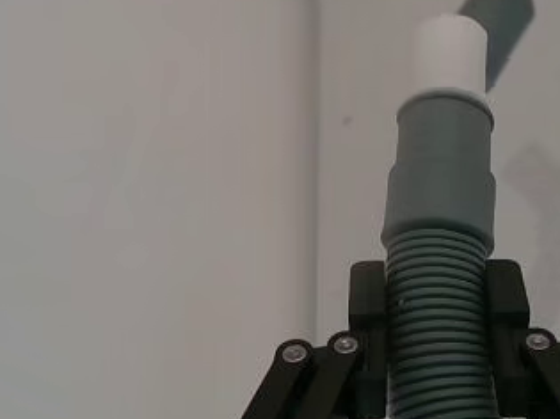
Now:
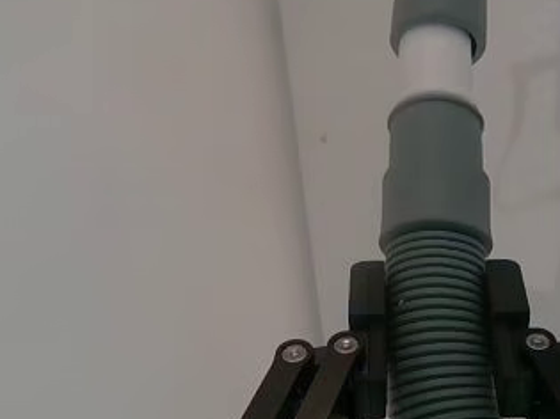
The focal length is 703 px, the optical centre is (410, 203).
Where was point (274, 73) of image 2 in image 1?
[305, 51]
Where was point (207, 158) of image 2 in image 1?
[226, 127]
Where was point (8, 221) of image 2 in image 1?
[16, 161]
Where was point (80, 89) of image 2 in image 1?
[108, 39]
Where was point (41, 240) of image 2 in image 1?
[48, 186]
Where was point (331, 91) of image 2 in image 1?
[361, 75]
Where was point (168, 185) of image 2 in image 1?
[183, 148]
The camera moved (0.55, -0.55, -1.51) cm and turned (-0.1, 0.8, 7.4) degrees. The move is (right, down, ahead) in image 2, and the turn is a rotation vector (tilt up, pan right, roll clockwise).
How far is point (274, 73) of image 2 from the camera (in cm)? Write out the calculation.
Match in image 1: (305, 51)
Lens distortion: small
Without the rotation = (305, 51) rotated by (0.1, -0.8, -7.4) degrees = (276, 65)
Parallax in y = 65 − 73 = -8 px, too small to triangulate
Depth by eye ≈ 67.5 cm
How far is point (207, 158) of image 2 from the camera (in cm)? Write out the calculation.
Match in image 1: (226, 127)
Lens distortion: small
Without the rotation = (226, 127) rotated by (0.1, -0.8, -7.4) degrees = (207, 151)
Parallax in y = 151 − 158 = -7 px, too small to triangulate
Depth by eye ≈ 56.0 cm
